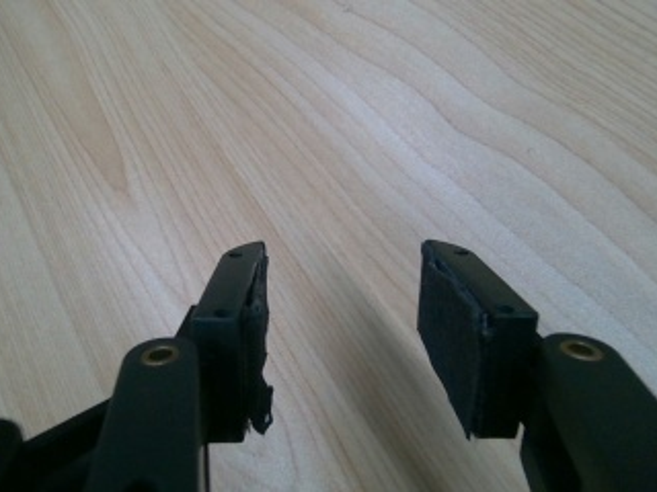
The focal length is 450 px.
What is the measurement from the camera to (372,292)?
135 mm

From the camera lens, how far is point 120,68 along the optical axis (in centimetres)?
18.2

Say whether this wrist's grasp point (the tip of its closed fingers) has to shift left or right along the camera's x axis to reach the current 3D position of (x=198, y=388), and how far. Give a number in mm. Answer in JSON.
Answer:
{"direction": "left", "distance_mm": 21}

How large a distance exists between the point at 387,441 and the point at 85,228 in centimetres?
12.5

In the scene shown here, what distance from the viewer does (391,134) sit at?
154mm

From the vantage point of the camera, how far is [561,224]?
0.135 metres

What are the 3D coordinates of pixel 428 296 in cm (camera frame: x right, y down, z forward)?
(2.1, 1.1, 9.7)

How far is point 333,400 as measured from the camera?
0.126 meters

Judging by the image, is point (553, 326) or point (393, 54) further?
point (393, 54)

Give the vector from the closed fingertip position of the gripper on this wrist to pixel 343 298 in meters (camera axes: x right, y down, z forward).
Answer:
(0.001, 0.007, 0.023)

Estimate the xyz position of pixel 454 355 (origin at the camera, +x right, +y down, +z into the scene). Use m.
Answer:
(0.023, 0.020, 0.082)

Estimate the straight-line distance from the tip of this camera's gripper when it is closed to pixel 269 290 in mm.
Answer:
35

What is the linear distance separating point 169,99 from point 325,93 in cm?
6.2

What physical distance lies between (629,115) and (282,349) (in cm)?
13.1

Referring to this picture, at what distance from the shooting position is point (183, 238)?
15.0 centimetres

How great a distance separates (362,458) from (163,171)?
117 mm

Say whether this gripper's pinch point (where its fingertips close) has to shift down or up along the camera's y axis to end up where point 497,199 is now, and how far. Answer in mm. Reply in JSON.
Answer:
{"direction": "up", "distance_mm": 23}

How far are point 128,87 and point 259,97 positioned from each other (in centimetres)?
5.8

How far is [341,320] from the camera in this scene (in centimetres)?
13.4

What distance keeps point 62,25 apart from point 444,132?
7.01 inches

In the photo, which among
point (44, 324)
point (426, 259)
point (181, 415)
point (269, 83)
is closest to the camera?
point (181, 415)

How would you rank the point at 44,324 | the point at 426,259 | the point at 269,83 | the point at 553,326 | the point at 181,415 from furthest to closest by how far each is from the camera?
the point at 269,83 > the point at 44,324 > the point at 553,326 > the point at 426,259 > the point at 181,415

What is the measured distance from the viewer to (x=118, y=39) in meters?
0.188

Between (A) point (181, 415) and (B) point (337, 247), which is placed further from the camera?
(B) point (337, 247)

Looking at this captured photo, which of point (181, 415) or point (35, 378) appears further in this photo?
point (35, 378)

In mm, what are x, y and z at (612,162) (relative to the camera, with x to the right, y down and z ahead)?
(87, -25, 140)

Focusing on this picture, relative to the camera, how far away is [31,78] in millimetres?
188
